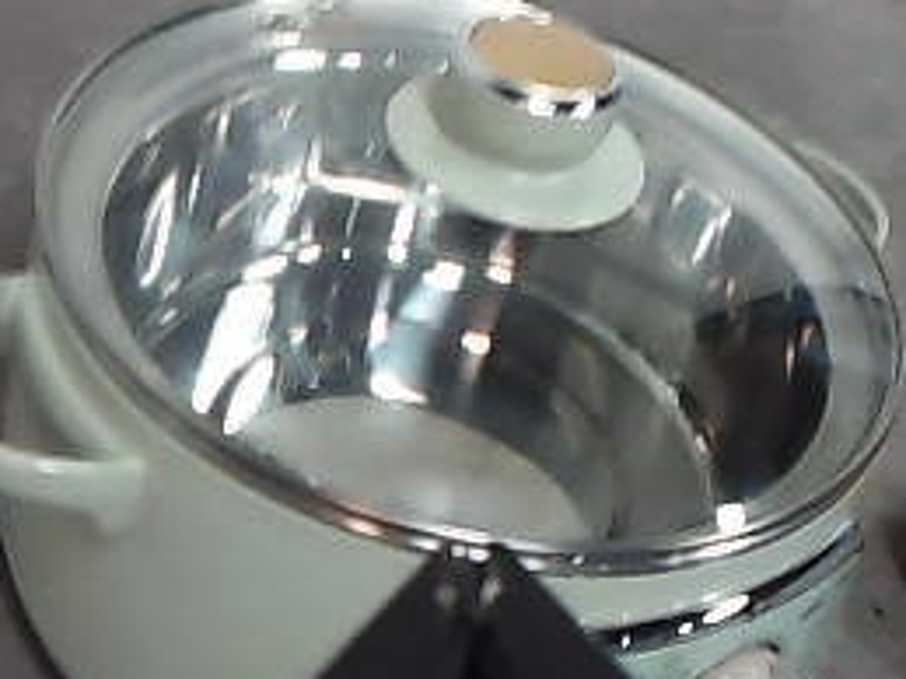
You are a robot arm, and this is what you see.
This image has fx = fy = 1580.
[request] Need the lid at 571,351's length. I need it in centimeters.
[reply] 23.5 centimeters.
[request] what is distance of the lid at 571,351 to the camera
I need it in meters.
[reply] 0.535 meters.
